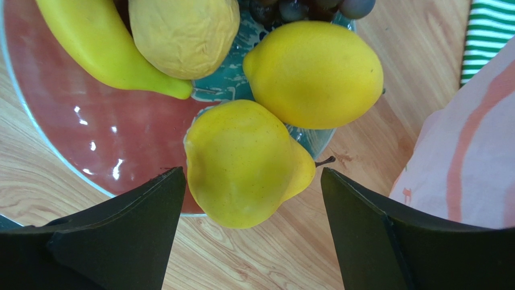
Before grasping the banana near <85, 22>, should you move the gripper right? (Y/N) N.
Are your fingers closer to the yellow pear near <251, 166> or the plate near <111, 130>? Pretty sure it's the yellow pear.
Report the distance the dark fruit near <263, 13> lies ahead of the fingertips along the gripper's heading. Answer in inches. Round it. 3 inches along the approach axis.
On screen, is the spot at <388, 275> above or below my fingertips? In the photo, the spot at <388, 275> is below the fingertips.
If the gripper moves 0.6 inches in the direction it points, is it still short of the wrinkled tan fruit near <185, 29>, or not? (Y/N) Y.
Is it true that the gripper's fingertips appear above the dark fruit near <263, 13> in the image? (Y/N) N.
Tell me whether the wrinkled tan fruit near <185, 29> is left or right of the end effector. Should be left.
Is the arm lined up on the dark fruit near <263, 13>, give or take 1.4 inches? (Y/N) N.
